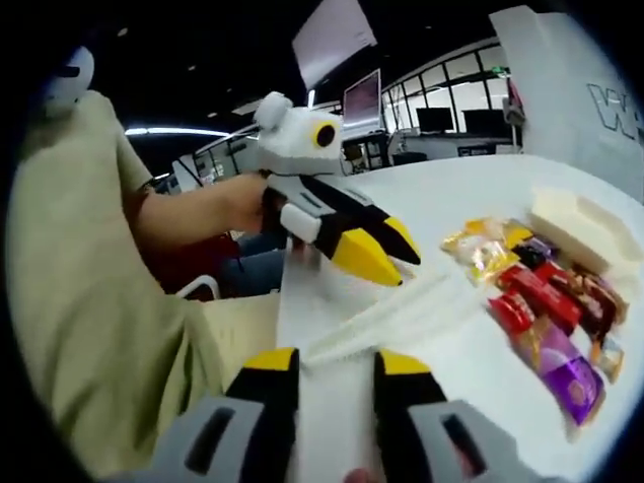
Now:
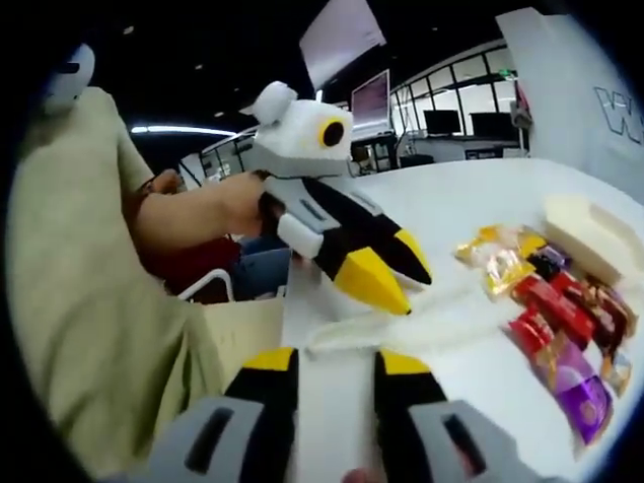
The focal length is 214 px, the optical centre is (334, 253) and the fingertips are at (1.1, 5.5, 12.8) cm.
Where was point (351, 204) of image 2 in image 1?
[344, 197]
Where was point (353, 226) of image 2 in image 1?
[347, 213]
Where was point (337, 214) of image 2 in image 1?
[332, 204]
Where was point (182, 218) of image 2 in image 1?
[185, 215]
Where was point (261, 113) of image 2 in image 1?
[261, 119]
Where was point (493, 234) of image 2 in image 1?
[480, 227]
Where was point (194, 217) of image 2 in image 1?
[197, 213]
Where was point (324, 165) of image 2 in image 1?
[319, 164]
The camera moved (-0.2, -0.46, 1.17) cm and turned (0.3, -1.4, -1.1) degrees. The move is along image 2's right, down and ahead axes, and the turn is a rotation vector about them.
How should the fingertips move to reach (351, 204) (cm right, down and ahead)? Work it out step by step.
In image 1: (344, 197)
Lens distortion: small
With the camera's turn undone = (344, 197) rotated by (-0.3, 1.4, 1.1) degrees = (350, 198)
Parallax in y = 198 - 204 = -6 px, too small to triangulate
Estimated depth ~ 17.1 cm
Right of the camera = (x - centre x) * depth / focal length = (351 - 334) * 17.1 / 214 = 1.4 cm
Down from the camera = (y - centre y) * depth / focal length = (204 - 253) * 17.1 / 214 = -3.9 cm
From the fingertips = (right, down, depth) - fingertips = (1.4, -3.9, 17.1) - (1.1, 5.5, 12.8) = (0.3, -9.4, 4.3) cm
Between the fingers? no
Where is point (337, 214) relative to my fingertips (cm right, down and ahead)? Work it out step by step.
In image 1: (332, 204)
Lens distortion: small
With the camera's turn undone = (332, 204) rotated by (-0.3, 1.4, 1.1) degrees = (338, 205)
Parallax in y = 205 - 214 = -9 px, too small to triangulate
Estimated depth ~ 17.5 cm
Right of the camera = (x - centre x) * depth / focal length = (337 - 334) * 17.5 / 214 = 0.2 cm
Down from the camera = (y - centre y) * depth / focal length = (214 - 253) * 17.5 / 214 = -3.2 cm
From the fingertips = (right, down, depth) - fingertips = (0.2, -3.2, 17.5) - (1.1, 5.5, 12.8) = (-0.9, -8.7, 4.7) cm
Between the fingers? no
